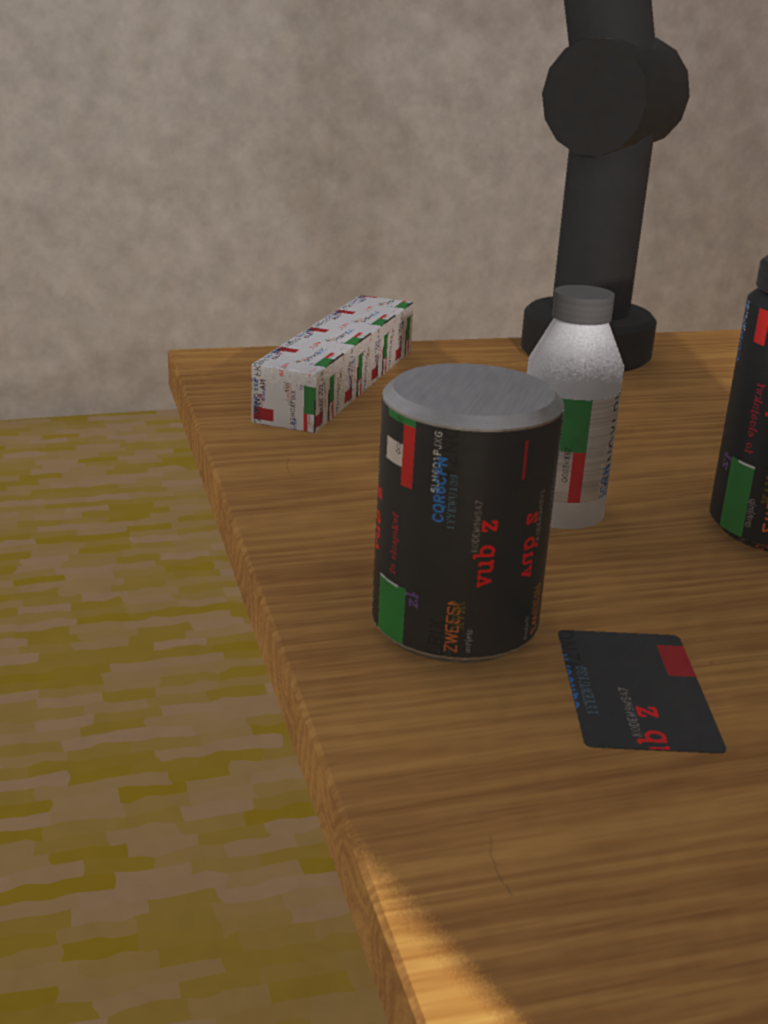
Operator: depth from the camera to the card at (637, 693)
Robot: Roughly 19 inches
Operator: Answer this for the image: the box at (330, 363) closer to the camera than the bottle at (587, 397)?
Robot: Nope
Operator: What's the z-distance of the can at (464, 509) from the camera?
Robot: Roughly 18 inches
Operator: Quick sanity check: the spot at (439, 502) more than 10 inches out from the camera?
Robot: Yep
